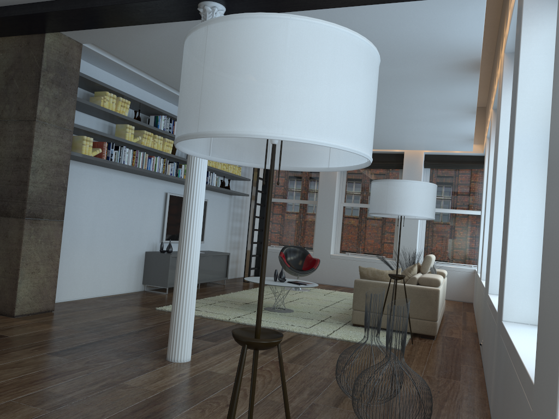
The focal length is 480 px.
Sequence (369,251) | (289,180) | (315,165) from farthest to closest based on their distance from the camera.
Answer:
(289,180) → (369,251) → (315,165)

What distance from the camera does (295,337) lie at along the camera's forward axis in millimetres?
5073

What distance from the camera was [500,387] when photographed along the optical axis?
2.65 m

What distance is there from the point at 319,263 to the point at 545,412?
791cm

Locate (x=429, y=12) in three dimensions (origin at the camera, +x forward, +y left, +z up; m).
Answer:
(3.99, -1.24, 1.62)

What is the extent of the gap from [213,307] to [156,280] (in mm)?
1415

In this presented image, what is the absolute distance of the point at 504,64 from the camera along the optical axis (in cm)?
466

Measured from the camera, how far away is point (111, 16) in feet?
14.3

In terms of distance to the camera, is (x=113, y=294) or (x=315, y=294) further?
(x=315, y=294)

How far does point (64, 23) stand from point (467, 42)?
381 cm

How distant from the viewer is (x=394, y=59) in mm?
5079

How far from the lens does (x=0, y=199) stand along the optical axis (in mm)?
5028

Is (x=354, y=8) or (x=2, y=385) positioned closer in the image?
(x=2, y=385)

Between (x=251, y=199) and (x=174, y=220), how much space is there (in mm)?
2269

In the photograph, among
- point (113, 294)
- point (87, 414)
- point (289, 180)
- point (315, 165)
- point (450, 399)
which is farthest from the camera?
point (289, 180)

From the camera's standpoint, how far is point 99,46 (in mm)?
5474

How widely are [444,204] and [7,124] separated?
8.23 meters

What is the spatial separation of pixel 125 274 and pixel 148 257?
0.49 m

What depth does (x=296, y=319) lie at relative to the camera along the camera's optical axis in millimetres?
6023

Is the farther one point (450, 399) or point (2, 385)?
point (450, 399)

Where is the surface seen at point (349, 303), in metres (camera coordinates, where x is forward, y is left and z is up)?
(7.93, -1.14, -1.53)

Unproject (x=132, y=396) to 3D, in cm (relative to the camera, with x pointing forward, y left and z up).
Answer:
(298, 91, -116)

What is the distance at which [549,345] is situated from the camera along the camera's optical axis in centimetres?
134
